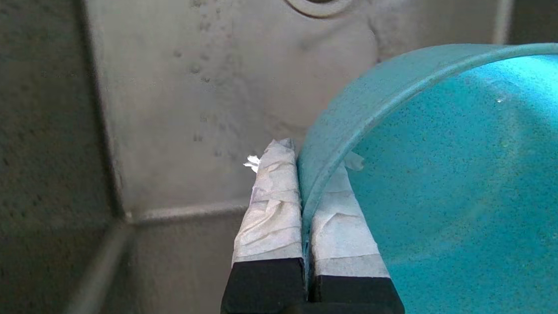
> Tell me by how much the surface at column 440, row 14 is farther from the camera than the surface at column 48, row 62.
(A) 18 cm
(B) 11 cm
(A) 18 cm
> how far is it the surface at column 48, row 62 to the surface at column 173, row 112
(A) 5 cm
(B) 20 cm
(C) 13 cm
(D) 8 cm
(C) 13 cm
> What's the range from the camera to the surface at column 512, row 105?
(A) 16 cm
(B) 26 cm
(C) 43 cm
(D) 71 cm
(A) 16 cm
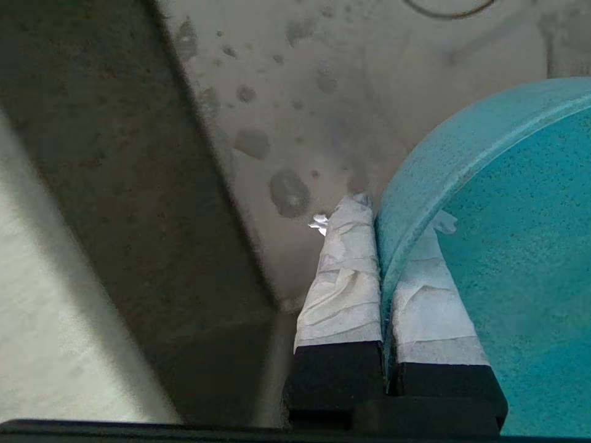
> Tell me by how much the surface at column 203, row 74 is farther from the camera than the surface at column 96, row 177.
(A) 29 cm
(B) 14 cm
(B) 14 cm
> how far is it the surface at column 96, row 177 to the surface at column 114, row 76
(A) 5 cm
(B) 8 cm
(B) 8 cm
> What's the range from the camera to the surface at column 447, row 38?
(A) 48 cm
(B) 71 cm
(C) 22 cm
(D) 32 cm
(D) 32 cm
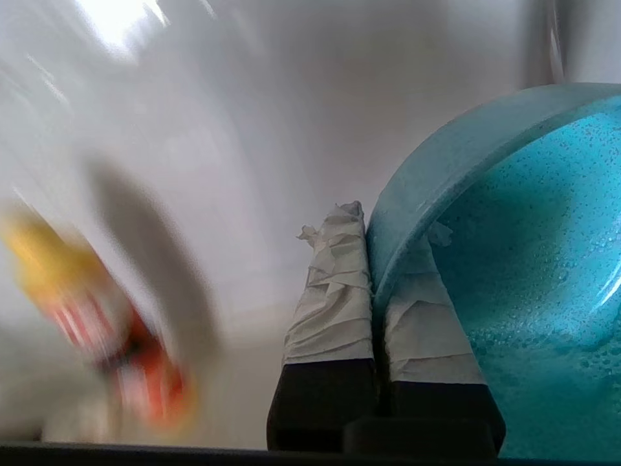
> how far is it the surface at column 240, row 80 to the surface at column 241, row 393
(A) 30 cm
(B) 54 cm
(A) 30 cm
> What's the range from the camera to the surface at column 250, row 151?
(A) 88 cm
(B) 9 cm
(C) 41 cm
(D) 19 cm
(C) 41 cm
